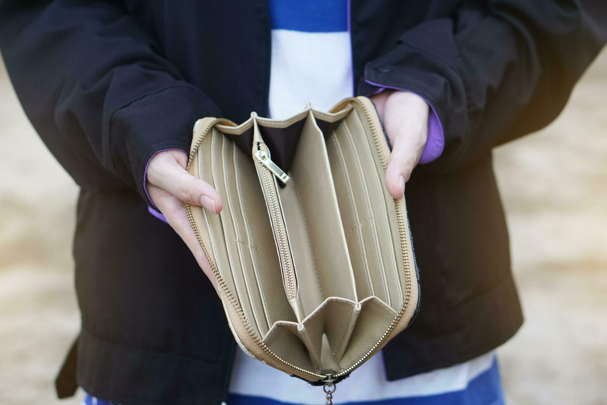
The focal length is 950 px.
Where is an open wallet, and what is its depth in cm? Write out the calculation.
Location: (307, 237)
Opposite edges: (275, 121), (343, 376)
Apparent size = sqrt((343 - 275)^2 + (376 - 121)^2) = 264 px
Real size: about 19.0 cm
Distance from the camera = focal length * real size / apparent size = 950 * 19.0 / 264 = 68.4 cm
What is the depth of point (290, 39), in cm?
80.7
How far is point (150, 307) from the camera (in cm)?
79.5
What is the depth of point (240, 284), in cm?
65.4
